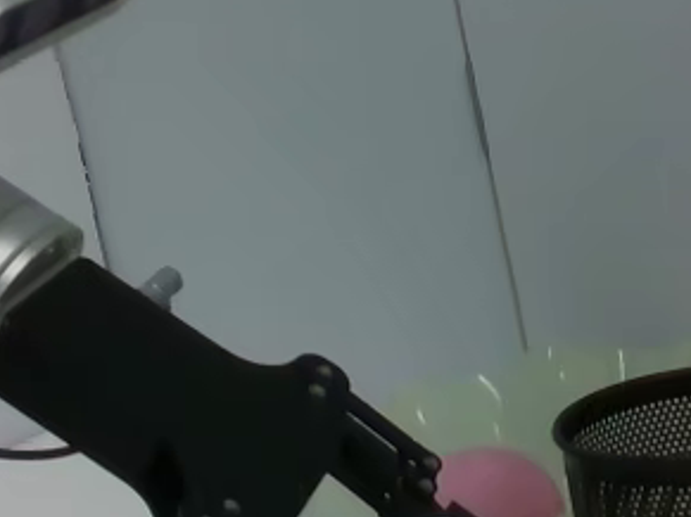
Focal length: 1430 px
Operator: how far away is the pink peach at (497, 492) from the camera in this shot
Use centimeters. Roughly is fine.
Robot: 54 centimeters.
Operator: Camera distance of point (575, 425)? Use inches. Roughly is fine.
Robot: 17 inches.
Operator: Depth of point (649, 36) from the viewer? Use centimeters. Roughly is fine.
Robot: 62 centimeters.
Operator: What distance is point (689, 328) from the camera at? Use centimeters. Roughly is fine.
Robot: 65 centimeters.
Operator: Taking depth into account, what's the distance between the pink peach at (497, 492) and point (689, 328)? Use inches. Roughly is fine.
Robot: 6 inches.
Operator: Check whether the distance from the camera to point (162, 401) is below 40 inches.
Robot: Yes.
